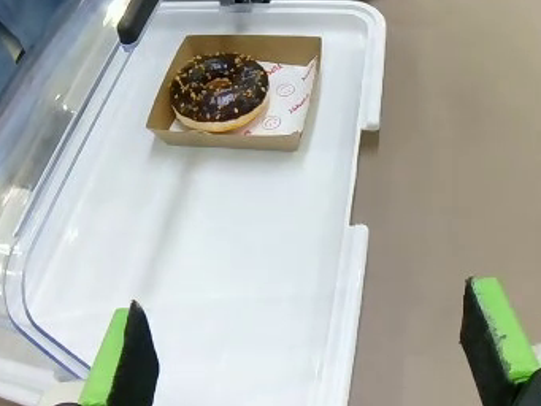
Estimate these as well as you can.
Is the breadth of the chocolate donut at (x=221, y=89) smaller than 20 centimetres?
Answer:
yes
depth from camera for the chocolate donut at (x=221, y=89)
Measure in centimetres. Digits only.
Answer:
52.5
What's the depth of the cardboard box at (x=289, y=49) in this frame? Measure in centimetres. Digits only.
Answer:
56.3
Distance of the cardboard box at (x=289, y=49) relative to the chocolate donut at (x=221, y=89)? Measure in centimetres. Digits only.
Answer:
8.6
